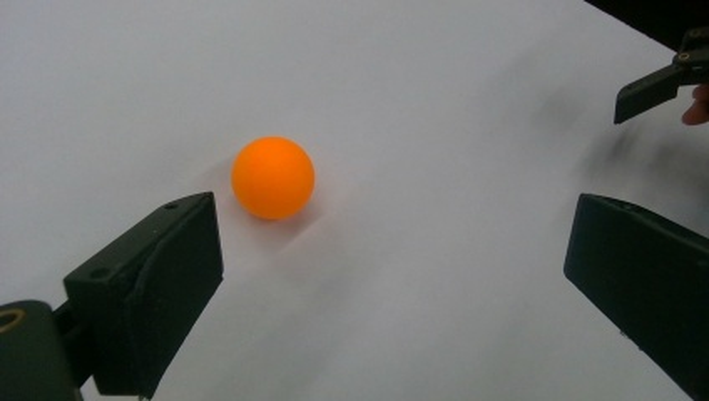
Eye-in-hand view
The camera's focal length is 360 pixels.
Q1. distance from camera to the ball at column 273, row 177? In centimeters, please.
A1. Somewhere near 16.4 centimeters.

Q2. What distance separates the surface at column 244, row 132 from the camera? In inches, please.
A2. Looks like 8.4 inches.

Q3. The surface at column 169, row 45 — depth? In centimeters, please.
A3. I'd estimate 23.8 centimeters.

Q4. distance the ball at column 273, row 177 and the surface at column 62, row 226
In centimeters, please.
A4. I'd say 10.0 centimeters.

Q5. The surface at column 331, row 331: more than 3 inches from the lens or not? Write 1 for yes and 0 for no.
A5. 1

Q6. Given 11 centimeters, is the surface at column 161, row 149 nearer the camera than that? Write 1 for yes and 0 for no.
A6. 0

